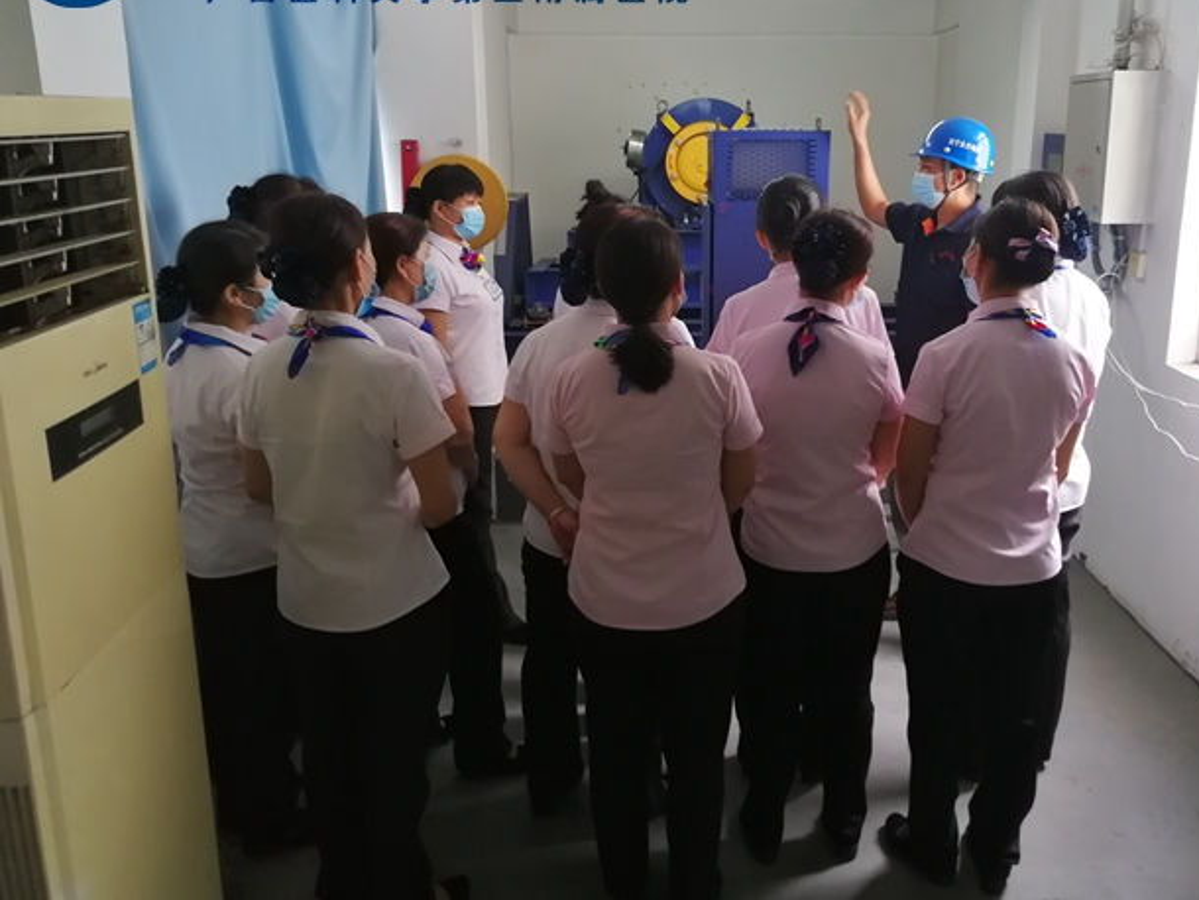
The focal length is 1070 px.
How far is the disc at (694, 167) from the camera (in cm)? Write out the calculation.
Opposite edges: (705, 120), (694, 203)
Actual span: about 38.5 cm
Apparent span = sqrt((705 - 694)^2 + (203 - 120)^2) = 84 px
Depth = focal length * actual span / apparent span = 1070 * 38.5 / 84 = 490.4 cm
